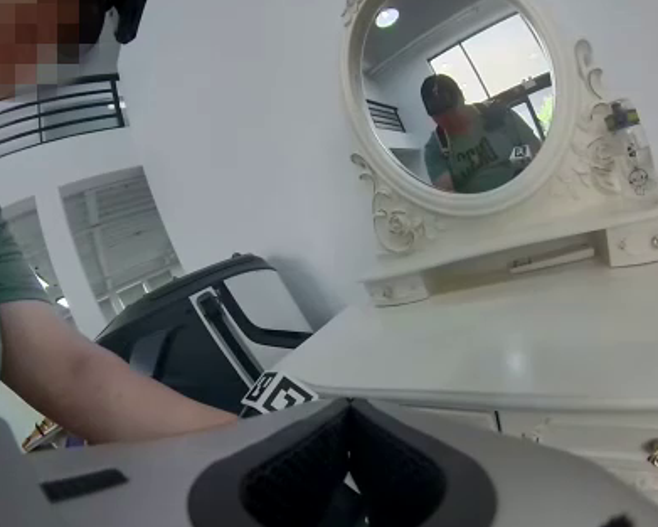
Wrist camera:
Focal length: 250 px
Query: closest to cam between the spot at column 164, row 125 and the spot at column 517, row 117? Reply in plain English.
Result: Pretty sure it's the spot at column 517, row 117.
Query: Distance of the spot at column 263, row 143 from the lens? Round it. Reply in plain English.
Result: It's roughly 0.94 m from the lens.
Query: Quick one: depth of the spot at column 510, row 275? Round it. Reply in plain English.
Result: Around 0.49 m.
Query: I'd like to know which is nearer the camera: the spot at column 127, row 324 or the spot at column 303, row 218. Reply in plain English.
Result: The spot at column 127, row 324.
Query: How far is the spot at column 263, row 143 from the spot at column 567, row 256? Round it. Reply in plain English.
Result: 1.03 m or so.
